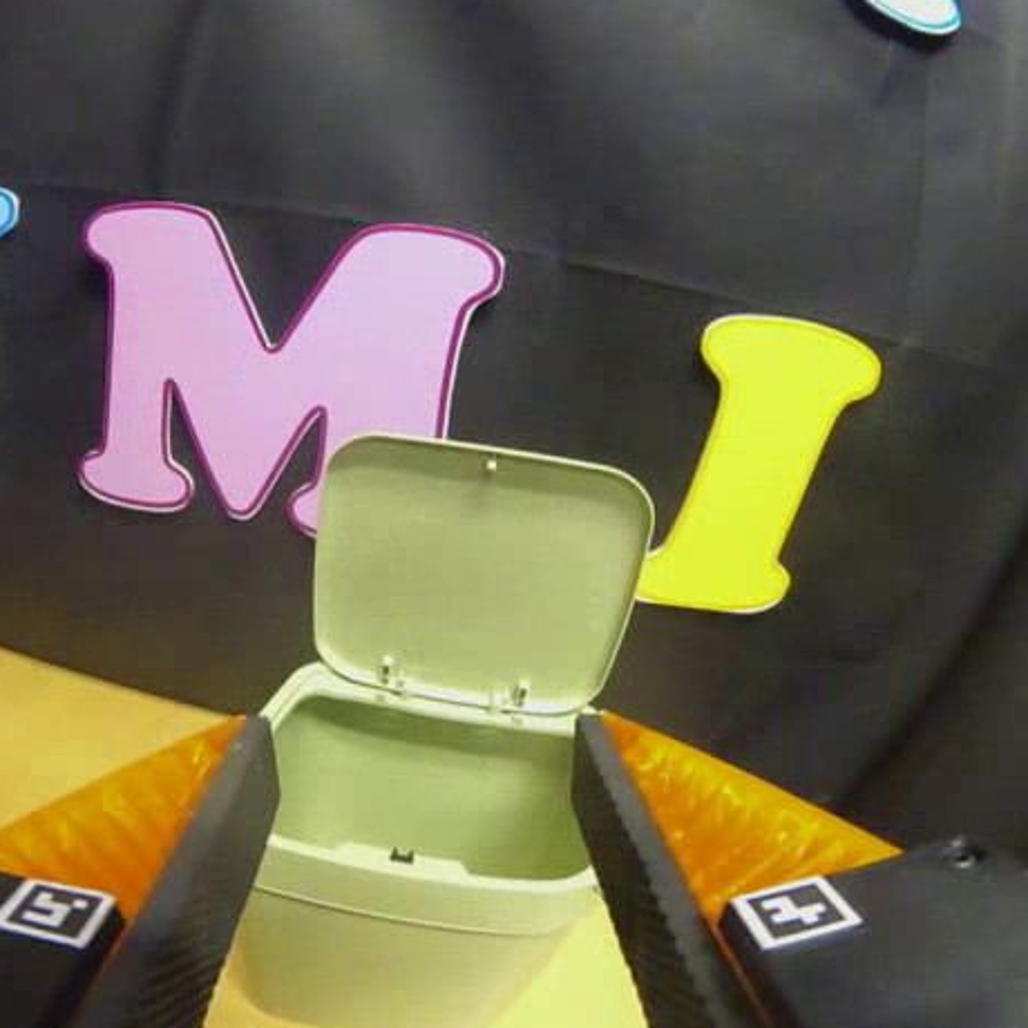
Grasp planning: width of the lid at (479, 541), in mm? 191
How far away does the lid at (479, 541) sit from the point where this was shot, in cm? 40.3
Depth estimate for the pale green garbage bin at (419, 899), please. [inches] 10.0
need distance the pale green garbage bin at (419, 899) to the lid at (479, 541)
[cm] 22.5
